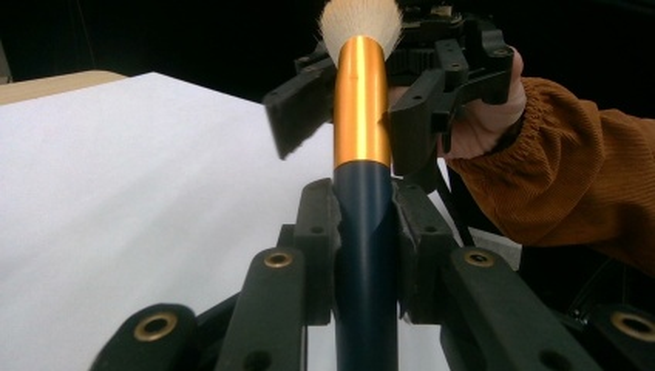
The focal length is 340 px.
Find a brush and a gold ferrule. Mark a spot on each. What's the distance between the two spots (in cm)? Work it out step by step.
Brush: pixel (360, 22), depth ≈ 9.9 cm
Gold ferrule: pixel (360, 119), depth ≈ 8.9 cm
Gap across the image ≈ 3.1 cm
Depth gap = 9.9 - 8.9 = 1.0 cm
Distance = √(gap across the image² + depth gap²) = √(3.1² + 1.0²) = 3.3 cm
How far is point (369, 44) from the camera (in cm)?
9.9
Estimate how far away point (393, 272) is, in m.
0.078
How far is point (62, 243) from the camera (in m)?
0.218
